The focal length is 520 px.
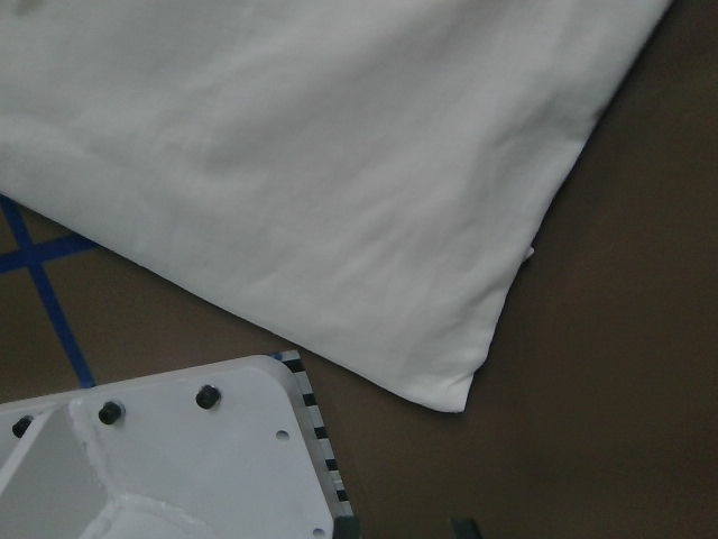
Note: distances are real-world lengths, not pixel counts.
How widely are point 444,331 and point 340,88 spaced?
0.108 metres

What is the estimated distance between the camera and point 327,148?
0.210 meters

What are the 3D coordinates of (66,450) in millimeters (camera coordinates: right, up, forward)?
(-142, -88, 250)

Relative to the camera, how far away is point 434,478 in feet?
0.848

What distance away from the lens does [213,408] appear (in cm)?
24.3

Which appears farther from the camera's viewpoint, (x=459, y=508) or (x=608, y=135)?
(x=459, y=508)

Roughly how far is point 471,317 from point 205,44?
0.518ft

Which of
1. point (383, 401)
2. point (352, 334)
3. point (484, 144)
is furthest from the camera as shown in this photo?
point (383, 401)

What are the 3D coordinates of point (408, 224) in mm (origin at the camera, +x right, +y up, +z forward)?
(20, 18, 211)

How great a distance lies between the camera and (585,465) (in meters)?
0.242

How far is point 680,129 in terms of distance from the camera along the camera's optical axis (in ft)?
0.654

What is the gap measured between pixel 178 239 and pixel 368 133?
98mm

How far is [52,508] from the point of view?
237mm

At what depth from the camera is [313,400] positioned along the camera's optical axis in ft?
0.816

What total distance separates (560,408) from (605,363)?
29 mm

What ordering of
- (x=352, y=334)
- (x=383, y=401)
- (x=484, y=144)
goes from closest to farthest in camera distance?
(x=484, y=144)
(x=352, y=334)
(x=383, y=401)

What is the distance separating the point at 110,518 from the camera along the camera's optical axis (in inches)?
10.28

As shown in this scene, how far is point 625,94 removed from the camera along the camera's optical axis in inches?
7.85

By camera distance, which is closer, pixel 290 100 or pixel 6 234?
pixel 290 100

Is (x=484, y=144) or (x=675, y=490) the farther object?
(x=675, y=490)

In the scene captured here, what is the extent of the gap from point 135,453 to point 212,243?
0.118 meters

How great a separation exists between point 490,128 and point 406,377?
11.0 cm

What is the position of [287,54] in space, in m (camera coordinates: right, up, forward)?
(-0.029, 0.085, 0.207)
